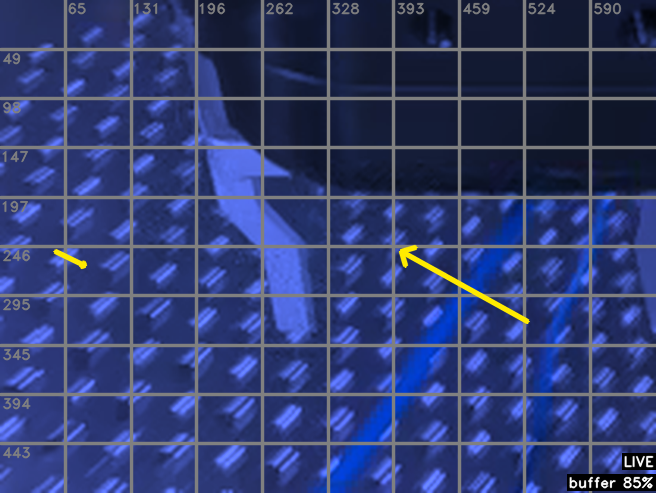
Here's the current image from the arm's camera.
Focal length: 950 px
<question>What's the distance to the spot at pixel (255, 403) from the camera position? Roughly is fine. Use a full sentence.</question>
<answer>Seen from the camera, the spot at pixel (255, 403) lies at a depth of 0.27 m.</answer>
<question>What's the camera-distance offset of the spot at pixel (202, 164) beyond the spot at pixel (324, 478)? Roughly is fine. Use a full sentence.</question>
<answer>Taking the spot at pixel (324, 478) as the reference, the spot at pixel (202, 164) is farther away by 0.06 m.</answer>
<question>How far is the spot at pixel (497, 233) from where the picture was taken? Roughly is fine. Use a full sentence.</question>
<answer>The spot at pixel (497, 233) is at a depth of 0.33 m.</answer>
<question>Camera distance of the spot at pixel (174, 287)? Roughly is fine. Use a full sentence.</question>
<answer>In camera coordinates, the spot at pixel (174, 287) has a depth of 0.29 m.</answer>
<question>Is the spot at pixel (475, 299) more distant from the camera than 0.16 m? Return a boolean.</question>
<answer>True</answer>
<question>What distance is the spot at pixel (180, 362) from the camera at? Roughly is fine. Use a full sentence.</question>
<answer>The distance from the camera to the spot at pixel (180, 362) is 0.28 m.</answer>
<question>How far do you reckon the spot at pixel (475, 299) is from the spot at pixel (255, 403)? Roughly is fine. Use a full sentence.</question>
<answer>distance from the spot at pixel (475, 299) to the spot at pixel (255, 403) is roughly 0.08 m</answer>
